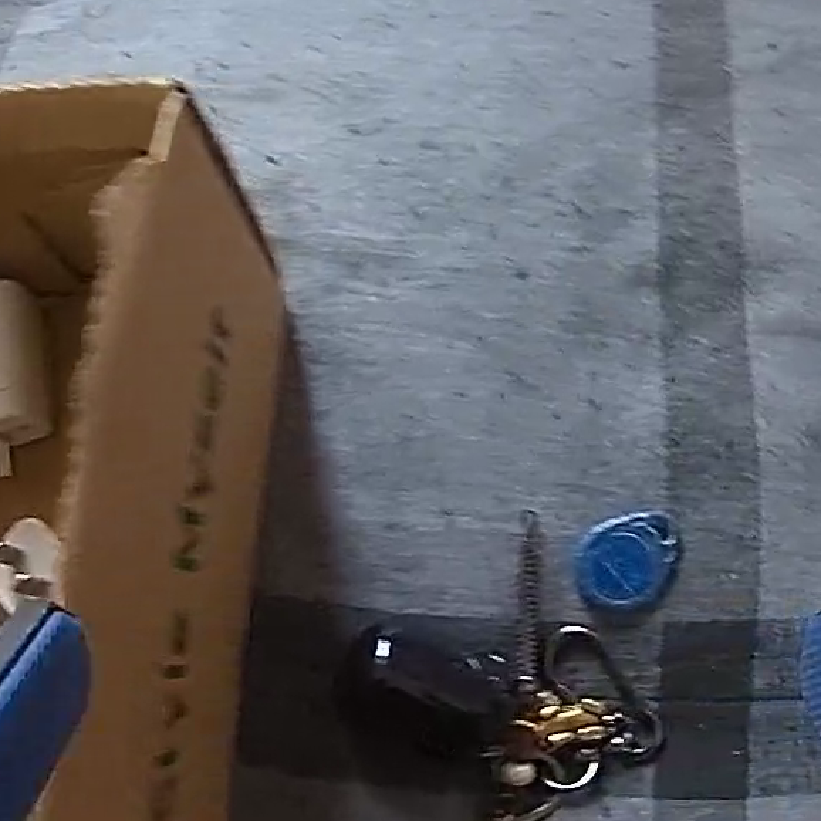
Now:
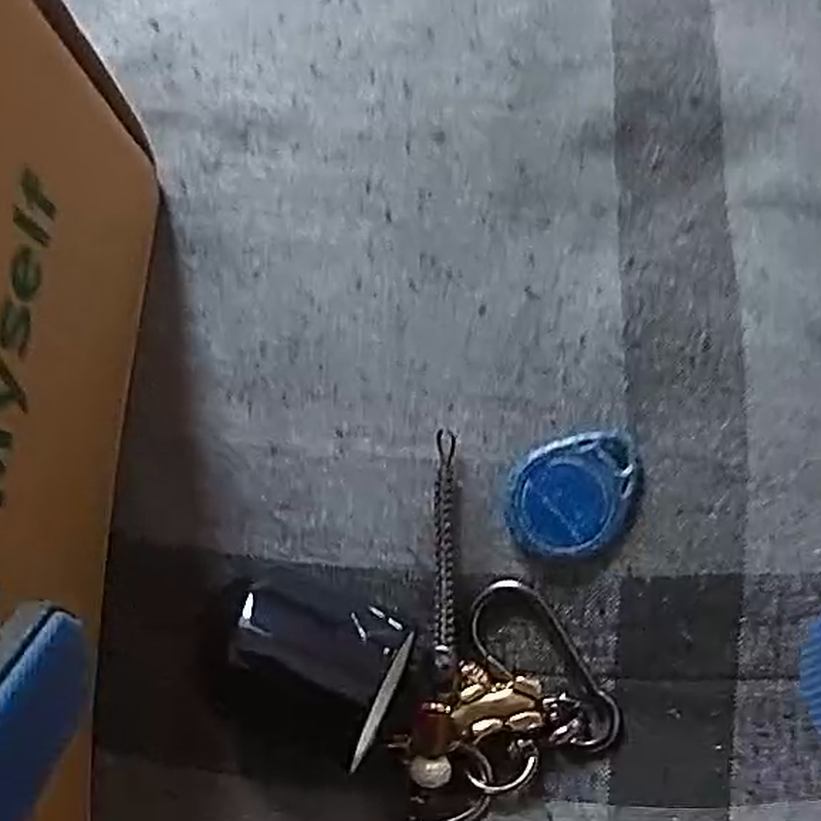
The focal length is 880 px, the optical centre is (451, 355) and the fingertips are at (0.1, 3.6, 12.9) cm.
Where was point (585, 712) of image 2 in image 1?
[635, 727]
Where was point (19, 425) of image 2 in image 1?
[209, 508]
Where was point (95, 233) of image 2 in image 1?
[251, 351]
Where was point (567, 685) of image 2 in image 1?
[621, 706]
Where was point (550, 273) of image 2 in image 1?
[608, 387]
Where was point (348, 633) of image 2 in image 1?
[459, 667]
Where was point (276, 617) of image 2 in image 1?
[399, 656]
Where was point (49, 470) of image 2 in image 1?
[220, 542]
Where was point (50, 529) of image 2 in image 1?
[219, 587]
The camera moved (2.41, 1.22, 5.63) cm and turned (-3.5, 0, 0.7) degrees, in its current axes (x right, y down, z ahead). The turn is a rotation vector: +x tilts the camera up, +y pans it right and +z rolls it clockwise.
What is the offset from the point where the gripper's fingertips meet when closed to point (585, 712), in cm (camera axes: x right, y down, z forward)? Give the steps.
Same point in image 1: (635, 727)
Lens distortion: too large to triangulate
Depth ≈ 18.1 cm
Right of the camera ≈ 3.0 cm
Down from the camera ≈ 7.9 cm
Offset = (right, down, depth) - fingertips = (3.0, 7.9, 18.1) - (0.1, 3.6, 12.9) = (2.9, 4.3, 5.2) cm
Is that point where the fingertips would close? no
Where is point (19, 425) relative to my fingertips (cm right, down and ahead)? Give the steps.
Same point in image 1: (209, 508)
Lens distortion: too large to triangulate
Depth ≈ 15.8 cm
Right of the camera ≈ -8.5 cm
Down from the camera ≈ 1.4 cm
Offset = (right, down, depth) - fingertips = (-8.5, 1.4, 15.8) - (0.1, 3.6, 12.9) = (-8.6, -2.2, 2.9) cm
Is that point where the fingertips would close? no
